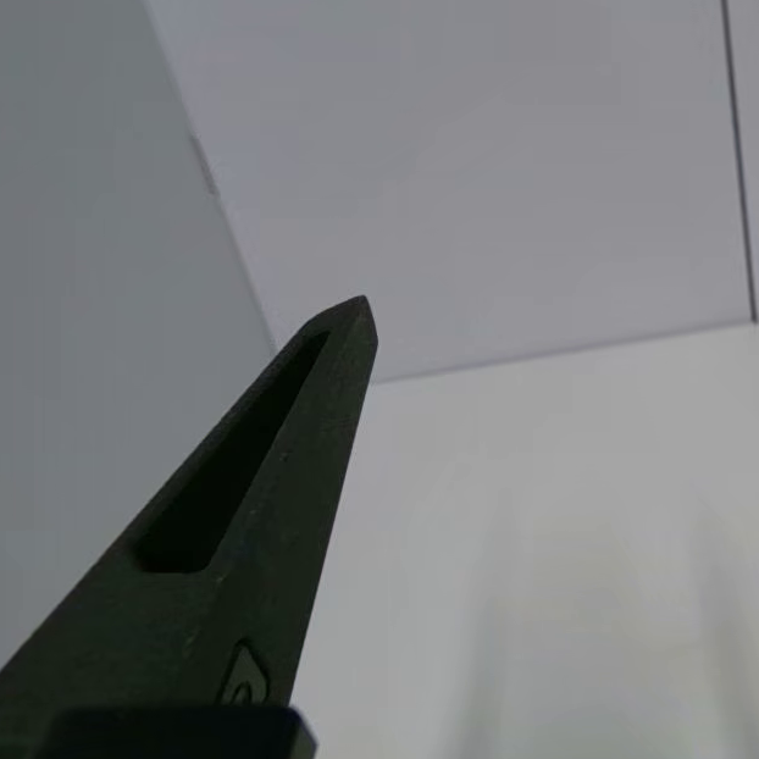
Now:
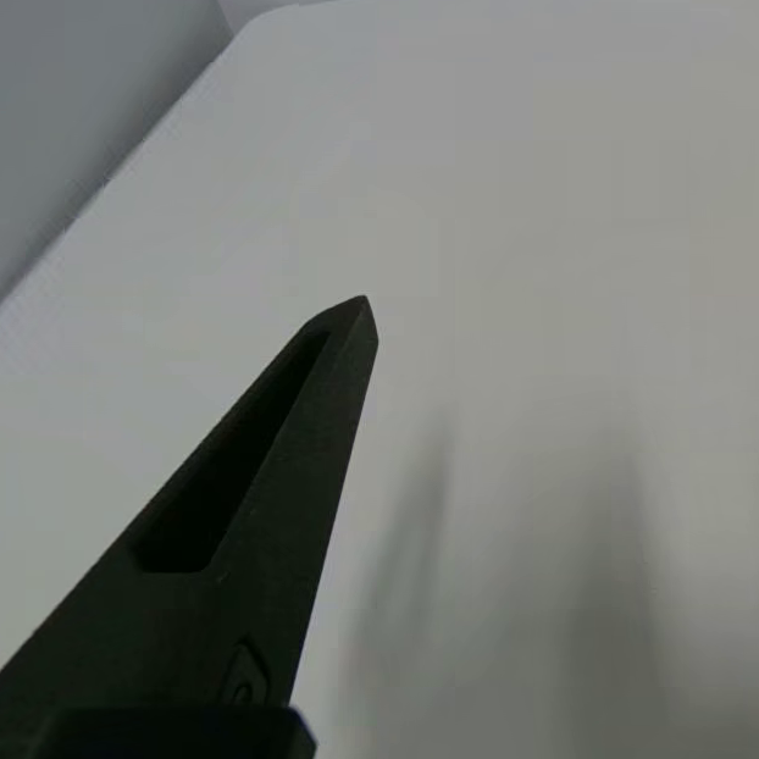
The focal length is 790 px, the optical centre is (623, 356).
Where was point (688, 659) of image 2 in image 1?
out of view
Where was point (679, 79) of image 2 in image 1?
[695, 474]
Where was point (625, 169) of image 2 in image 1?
[655, 582]
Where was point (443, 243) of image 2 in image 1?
[501, 674]
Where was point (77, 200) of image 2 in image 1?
hidden
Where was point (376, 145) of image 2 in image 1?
[435, 556]
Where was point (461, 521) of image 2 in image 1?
out of view
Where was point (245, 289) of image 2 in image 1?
[327, 731]
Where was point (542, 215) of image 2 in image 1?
[586, 639]
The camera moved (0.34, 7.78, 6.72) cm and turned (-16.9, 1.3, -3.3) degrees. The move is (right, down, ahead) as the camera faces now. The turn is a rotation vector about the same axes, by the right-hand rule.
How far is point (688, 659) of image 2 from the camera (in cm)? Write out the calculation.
In image 1: out of view, so can't triangulate
Depth by eye ≈ 18.1 cm
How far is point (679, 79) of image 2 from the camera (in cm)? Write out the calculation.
In image 1: (695, 474)
Lens distortion: small
Corrected for the turn = (695, 474) rotated by (16.9, -1.3, 3.3) degrees = (677, 243)
Parallax in y = 243 - 79 = 164 px
Pixels from centre = 243 - 356 = -113 px
Depth = (focal length * move down - pixels from centre * move ahead) / parallax = (790 * 7.78 - (-113) * 6.72) / 164 = (6146.2 - (-759.36)) / 164 = 6905.56 / 164 = 42.1 cm
